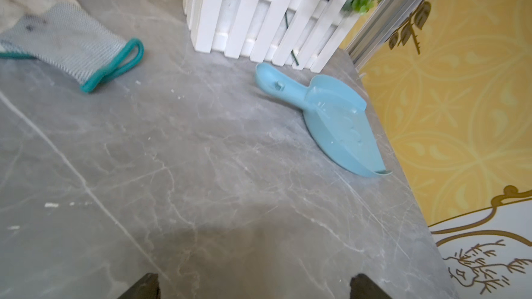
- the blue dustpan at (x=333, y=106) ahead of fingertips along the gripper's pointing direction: 0.24 metres
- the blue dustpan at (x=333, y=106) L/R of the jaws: right
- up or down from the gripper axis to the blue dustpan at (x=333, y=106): up
